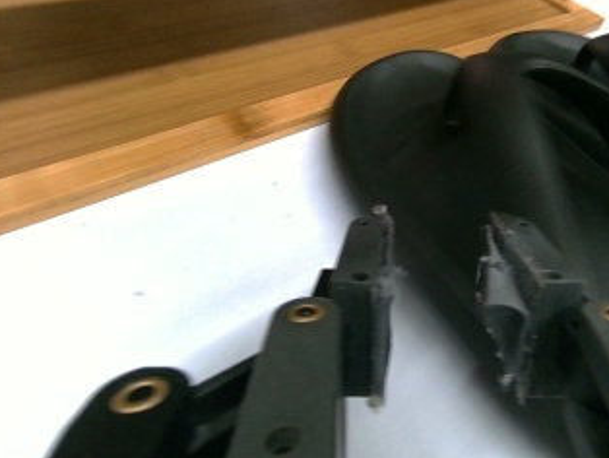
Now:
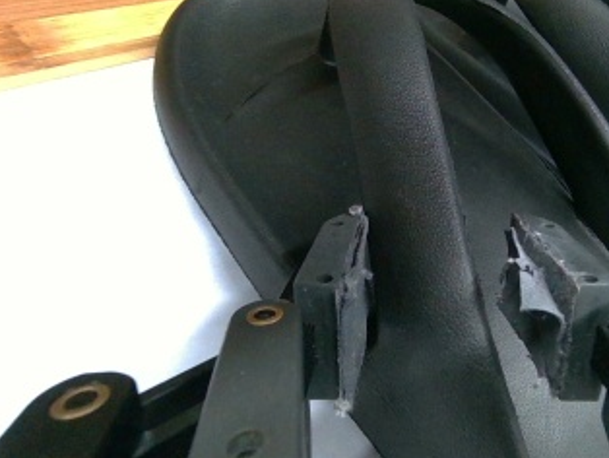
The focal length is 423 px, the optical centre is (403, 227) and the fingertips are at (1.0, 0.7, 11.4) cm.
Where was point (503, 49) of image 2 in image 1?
[591, 108]
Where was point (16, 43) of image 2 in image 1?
[241, 123]
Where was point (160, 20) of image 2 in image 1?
[327, 97]
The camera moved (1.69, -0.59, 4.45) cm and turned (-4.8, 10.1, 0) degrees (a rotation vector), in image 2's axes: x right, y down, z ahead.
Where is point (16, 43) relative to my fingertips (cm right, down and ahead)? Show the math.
Match in image 1: (241, 123)
Lens distortion: small
Corrected for the turn = (241, 123) rotated by (4.8, -10.1, 0) degrees = (142, 73)
Disparity in x = 142 - 16 = 126 px
Pixels from centre = 142 - 403 = -261 px
Depth = (focal length * move right - pixels from centre * move ahead) / disparity = (423 * 1.69 - (-261) * 4.45) / 126 = (714.87 - (-1161.45)) / 126 = 1876.32 / 126 = 14.9 cm
Right of the camera ~ -13.8 cm
Down from the camera ~ -6.5 cm
From the fingertips = (right, down, depth) - fingertips = (-13.8, -6.5, 14.9) - (1.0, 0.7, 11.4) = (-14.8, -7.2, 3.5) cm
Would the fingertips close on that exact spot? no
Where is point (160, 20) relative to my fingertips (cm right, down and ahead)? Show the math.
Match in image 1: (327, 97)
Lens distortion: small
Corrected for the turn = (327, 97) rotated by (4.8, -10.1, 0) degrees = (243, 49)
Disparity in x = 243 - 160 = 83 px
Pixels from centre = 243 - 403 = -160 px
Depth = (focal length * move right - pixels from centre * move ahead) / disparity = (423 * 1.69 - (-160) * 4.45) / 83 = (714.87 - (-712)) / 83 = 1426.87 / 83 = 17.2 cm
Right of the camera = (x - centre x) * depth / focal length = (160 - 403) * 17.2 / 423 = -9.9 cm
Down from the camera = (y - centre y) * depth / focal length = (20 - 227) * 17.2 / 423 = -8.4 cm
From the fingertips = (right, down, depth) - fingertips = (-9.9, -8.4, 17.2) - (1.0, 0.7, 11.4) = (-10.9, -9.1, 5.8) cm
Would the fingertips close on that exact spot? no
